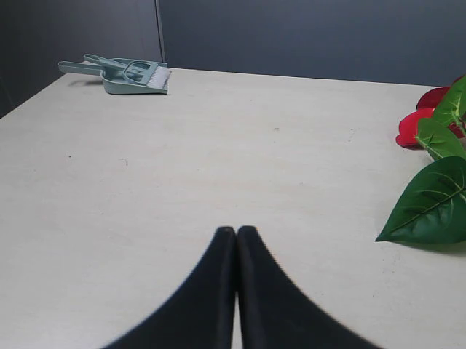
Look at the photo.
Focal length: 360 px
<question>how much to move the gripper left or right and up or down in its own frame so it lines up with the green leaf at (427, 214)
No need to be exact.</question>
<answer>The gripper should go 18cm to the right and 9cm down.</answer>
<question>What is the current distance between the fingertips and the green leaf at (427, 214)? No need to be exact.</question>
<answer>About 28cm straight-line.</answer>
